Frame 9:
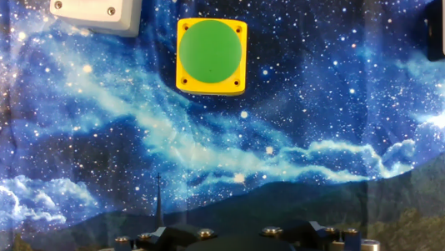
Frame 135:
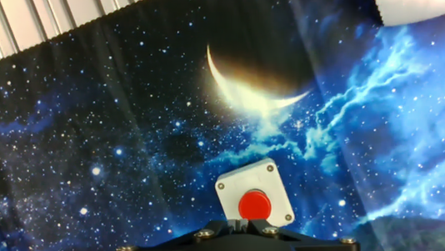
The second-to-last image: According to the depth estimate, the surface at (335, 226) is 43.8 cm from the camera.
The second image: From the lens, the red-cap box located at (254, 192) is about 39.0 cm away.
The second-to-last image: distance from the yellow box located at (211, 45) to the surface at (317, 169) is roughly 19.4 cm
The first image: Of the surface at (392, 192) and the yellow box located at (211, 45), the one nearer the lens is the yellow box located at (211, 45).
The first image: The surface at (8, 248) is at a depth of 45.4 cm.
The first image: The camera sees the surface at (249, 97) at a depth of 44.2 cm.
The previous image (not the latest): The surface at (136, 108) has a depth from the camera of 44.7 cm.
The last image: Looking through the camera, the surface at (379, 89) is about 46.1 cm away.
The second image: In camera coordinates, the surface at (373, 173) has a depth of 46.7 cm.
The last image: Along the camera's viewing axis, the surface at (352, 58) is 46.1 cm out.
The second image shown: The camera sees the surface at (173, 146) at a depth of 48.3 cm.
